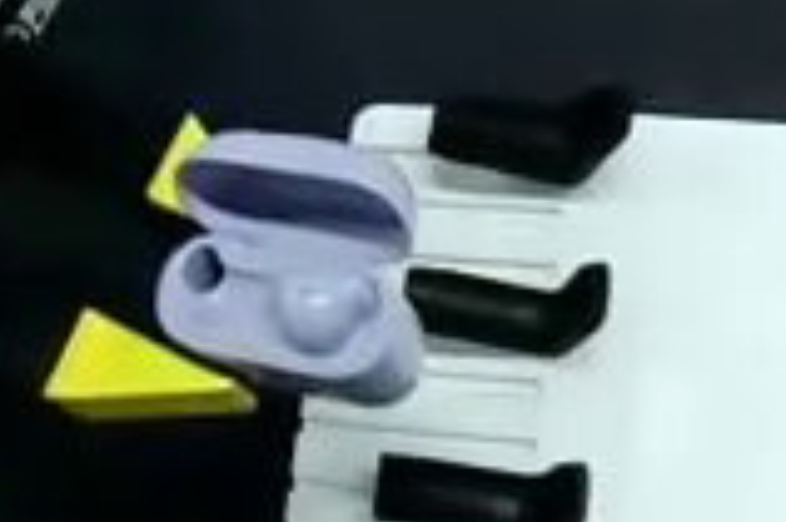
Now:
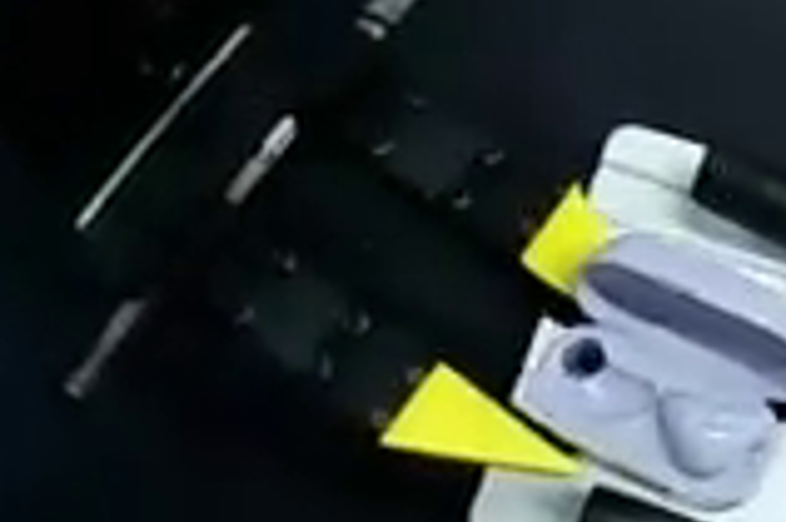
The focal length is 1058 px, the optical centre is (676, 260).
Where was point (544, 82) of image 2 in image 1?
[307, 88]
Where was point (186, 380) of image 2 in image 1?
[19, 451]
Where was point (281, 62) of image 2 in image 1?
out of view
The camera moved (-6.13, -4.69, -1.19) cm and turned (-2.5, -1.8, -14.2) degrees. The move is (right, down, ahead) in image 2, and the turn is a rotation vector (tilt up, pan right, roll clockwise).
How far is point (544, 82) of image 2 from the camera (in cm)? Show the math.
Same point in image 1: (307, 88)
Lens distortion: too large to triangulate
Depth by eye ≈ 39.1 cm
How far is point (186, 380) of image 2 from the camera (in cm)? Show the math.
Same point in image 1: (19, 451)
Lens distortion: too large to triangulate
Depth by eye ≈ 34.7 cm
